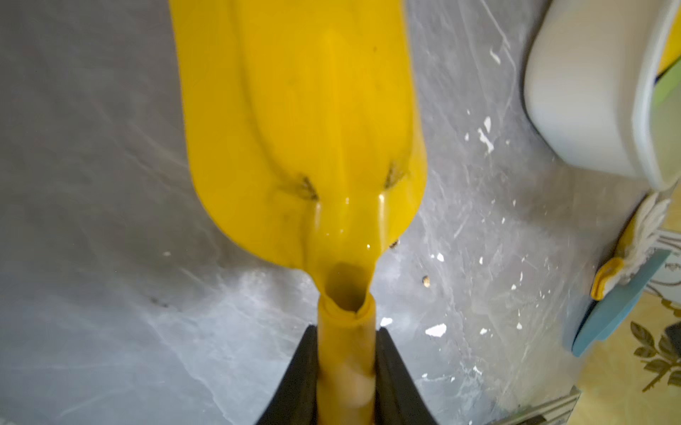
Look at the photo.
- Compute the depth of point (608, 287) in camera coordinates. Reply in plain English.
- The range from the camera to point (608, 287) is 14.5 in.
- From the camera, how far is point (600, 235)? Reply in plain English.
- Seen from the camera, point (600, 235) lies at a depth of 13.1 in.
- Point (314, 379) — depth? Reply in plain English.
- The distance from the camera to point (314, 379) is 2.8 in.
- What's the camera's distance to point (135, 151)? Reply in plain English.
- The range from the camera to point (135, 151) is 3.3 in.
